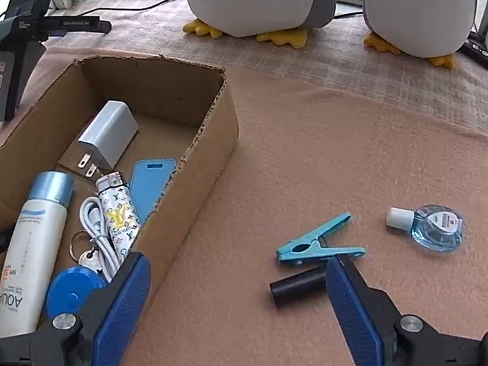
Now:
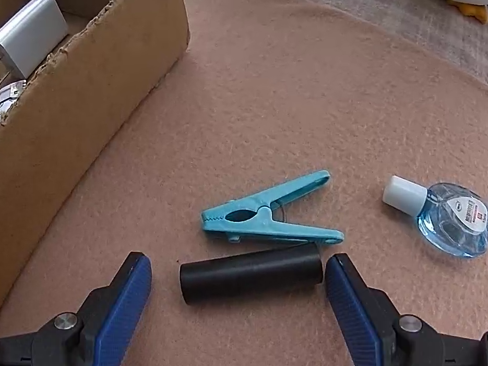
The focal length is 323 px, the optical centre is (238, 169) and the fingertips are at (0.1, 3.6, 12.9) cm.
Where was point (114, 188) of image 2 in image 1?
[209, 245]
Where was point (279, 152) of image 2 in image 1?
[316, 205]
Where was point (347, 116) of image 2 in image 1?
[357, 172]
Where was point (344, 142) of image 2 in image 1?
[357, 191]
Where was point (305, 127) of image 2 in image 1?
[330, 185]
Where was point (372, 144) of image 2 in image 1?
[375, 189]
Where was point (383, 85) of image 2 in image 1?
[378, 145]
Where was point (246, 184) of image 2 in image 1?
[299, 228]
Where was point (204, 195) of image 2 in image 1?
[274, 240]
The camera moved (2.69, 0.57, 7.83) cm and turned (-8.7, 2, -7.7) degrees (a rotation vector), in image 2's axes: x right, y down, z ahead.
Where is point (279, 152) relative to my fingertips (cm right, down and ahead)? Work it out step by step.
Same point in image 1: (316, 205)
Lens distortion: too large to triangulate
Depth ≈ 15.1 cm
Right of the camera = (x − centre x) × depth / focal length = (279 − 238) × 15.1 / 323 = 1.9 cm
Down from the camera = (y − centre y) × depth / focal length = (152 − 169) × 15.1 / 323 = -0.8 cm
From the fingertips = (right, down, depth) − fingertips = (1.9, -0.8, 15.1) − (0.1, 3.6, 12.9) = (1.8, -4.4, 2.2) cm
Between the fingers? no
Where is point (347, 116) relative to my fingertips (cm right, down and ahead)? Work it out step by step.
Same point in image 1: (357, 172)
Lens distortion: too large to triangulate
Depth ≈ 15.9 cm
Right of the camera ≈ 5.7 cm
Down from the camera ≈ -2.8 cm
From the fingertips = (right, down, depth) − fingertips = (5.7, -2.8, 15.9) − (0.1, 3.6, 12.9) = (5.6, -6.4, 3.0) cm
Between the fingers? no
